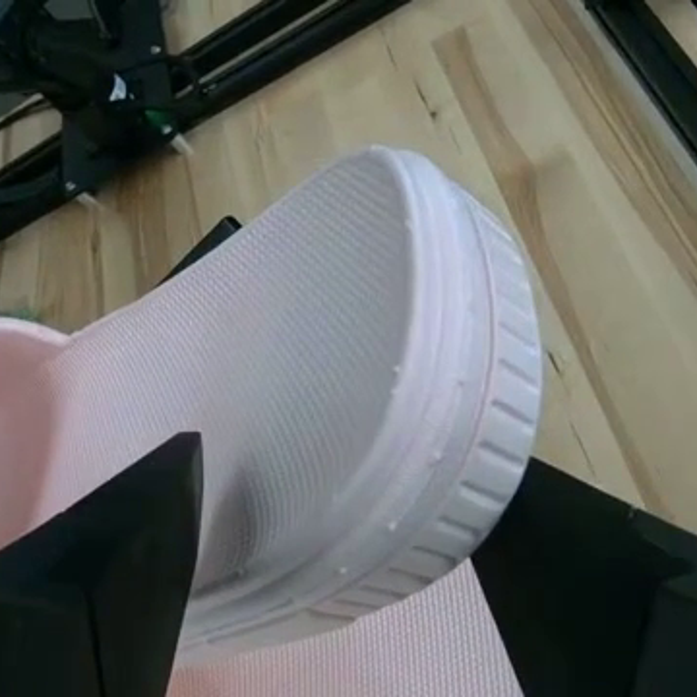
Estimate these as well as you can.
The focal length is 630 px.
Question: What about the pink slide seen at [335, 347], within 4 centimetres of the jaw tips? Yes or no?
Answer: yes

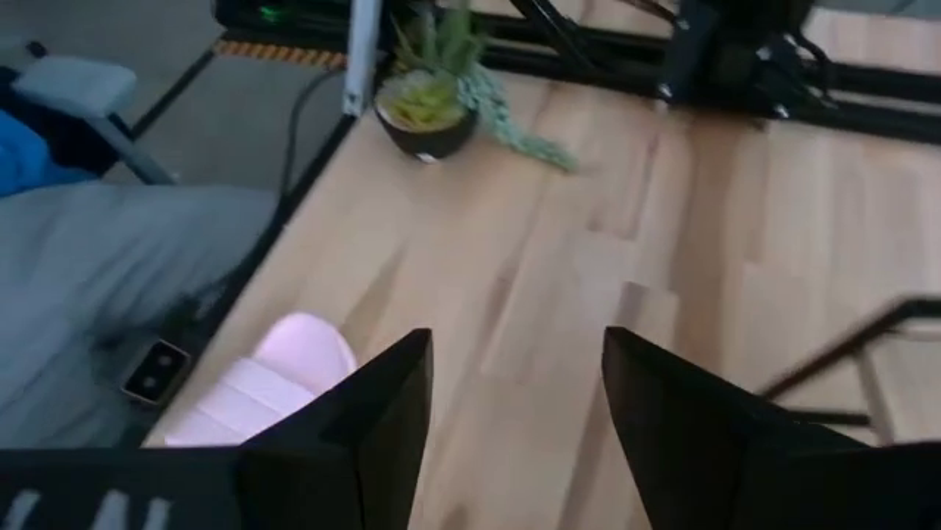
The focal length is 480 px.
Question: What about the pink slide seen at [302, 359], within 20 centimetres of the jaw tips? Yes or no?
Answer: no

